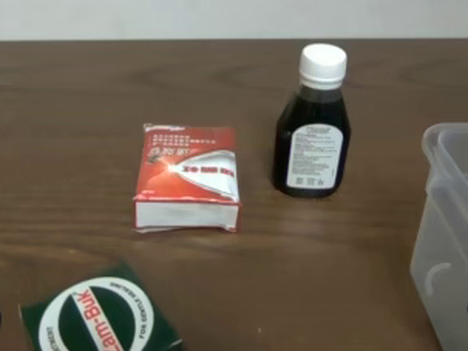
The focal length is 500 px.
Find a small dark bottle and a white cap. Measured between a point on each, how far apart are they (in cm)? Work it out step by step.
Small dark bottle: pixel (312, 126), depth: about 34.1 cm
White cap: pixel (322, 56), depth: about 32.7 cm
Difference across the image: about 4.6 cm
Depth difference = 34.1 - 32.7 = 1.4 cm
Distance = sqrt(difference across the image^2 + depth difference^2) = sqrt(4.6^2 + 1.4^2) = 4.8 cm
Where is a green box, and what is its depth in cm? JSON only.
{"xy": [105, 340], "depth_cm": 23.9}
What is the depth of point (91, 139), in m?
0.426
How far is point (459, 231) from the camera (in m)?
0.239
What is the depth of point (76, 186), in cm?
37.4
